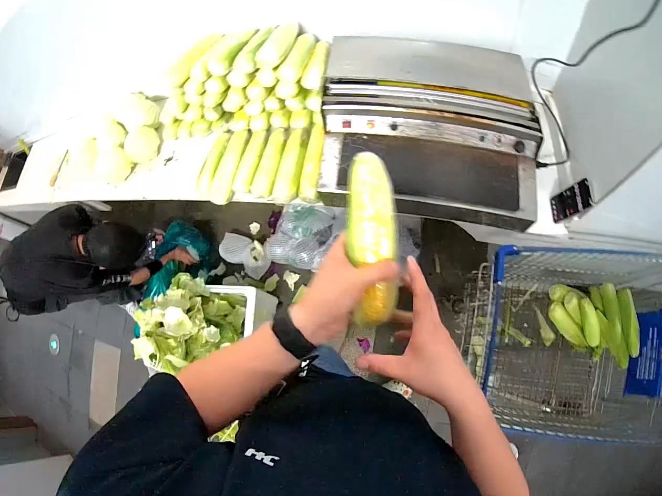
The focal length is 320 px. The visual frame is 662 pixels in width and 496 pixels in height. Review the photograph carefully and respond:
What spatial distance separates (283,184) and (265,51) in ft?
1.069

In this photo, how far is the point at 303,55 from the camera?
0.684 metres

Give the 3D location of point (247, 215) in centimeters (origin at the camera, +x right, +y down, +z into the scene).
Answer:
(-46.6, -18.6, 175.5)

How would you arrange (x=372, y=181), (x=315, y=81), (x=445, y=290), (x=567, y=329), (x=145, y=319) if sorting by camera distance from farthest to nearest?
(x=445, y=290) → (x=145, y=319) → (x=567, y=329) → (x=315, y=81) → (x=372, y=181)

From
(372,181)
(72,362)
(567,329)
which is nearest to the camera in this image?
(372,181)

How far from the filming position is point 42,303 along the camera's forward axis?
93.9 cm

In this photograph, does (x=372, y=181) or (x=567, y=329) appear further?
(x=567, y=329)

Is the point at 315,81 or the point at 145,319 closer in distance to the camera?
the point at 315,81

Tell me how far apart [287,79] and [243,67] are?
0.353ft

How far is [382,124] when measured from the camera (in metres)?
0.672

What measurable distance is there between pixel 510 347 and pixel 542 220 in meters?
0.432

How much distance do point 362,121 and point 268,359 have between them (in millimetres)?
548

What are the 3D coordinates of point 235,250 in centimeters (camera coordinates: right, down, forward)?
(-48.1, 0.9, 157.6)

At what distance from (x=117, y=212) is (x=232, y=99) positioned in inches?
29.96

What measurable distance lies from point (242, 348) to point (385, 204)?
0.232 metres

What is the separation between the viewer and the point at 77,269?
92.5 cm

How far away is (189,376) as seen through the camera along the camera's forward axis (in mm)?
328

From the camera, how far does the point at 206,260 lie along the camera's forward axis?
5.367ft

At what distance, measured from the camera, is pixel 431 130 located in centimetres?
64.5

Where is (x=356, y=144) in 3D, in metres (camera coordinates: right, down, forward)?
(0.057, -0.224, 0.676)

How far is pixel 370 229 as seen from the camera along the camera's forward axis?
35.5 centimetres

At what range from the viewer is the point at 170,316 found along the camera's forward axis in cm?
106.3

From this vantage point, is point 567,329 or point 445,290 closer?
point 567,329
